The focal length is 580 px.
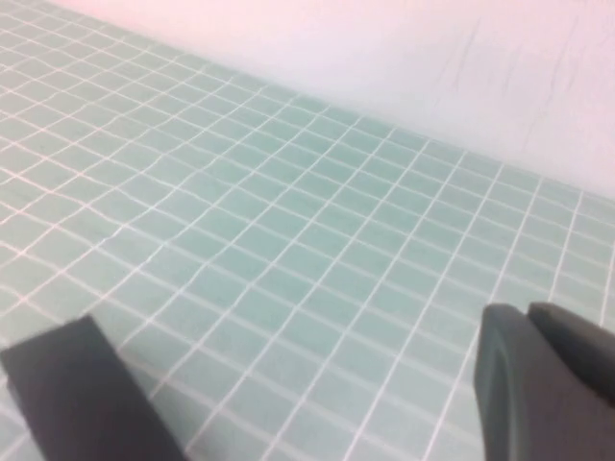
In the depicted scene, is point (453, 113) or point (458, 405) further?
point (453, 113)

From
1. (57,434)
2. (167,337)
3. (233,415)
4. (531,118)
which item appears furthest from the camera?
(531,118)

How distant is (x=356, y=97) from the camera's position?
0.797 m

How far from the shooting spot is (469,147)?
0.753m

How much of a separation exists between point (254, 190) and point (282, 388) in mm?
268

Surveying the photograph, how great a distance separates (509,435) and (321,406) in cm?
37.9

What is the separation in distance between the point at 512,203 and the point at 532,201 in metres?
0.026

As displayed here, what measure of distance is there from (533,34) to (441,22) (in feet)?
0.345

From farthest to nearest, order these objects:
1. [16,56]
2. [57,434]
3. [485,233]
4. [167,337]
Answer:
[16,56] → [485,233] → [167,337] → [57,434]

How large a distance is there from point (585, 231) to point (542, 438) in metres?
0.646

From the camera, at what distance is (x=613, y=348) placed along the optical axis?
0.092m

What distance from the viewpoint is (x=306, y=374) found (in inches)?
17.89

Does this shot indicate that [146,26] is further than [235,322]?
Yes

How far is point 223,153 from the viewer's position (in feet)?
2.313

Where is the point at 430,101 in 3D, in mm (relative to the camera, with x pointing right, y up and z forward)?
(169, 174, 746)

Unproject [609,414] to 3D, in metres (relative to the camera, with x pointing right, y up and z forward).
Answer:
(0.039, -0.022, 0.073)

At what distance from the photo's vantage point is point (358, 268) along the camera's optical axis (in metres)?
0.559

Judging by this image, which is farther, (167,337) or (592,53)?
(592,53)

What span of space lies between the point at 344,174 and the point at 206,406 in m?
0.354

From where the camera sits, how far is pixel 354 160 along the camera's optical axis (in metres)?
0.716

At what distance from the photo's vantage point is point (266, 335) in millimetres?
483

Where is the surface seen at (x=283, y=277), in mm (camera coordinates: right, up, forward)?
(-14, -38, 540)

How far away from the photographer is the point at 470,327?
511mm
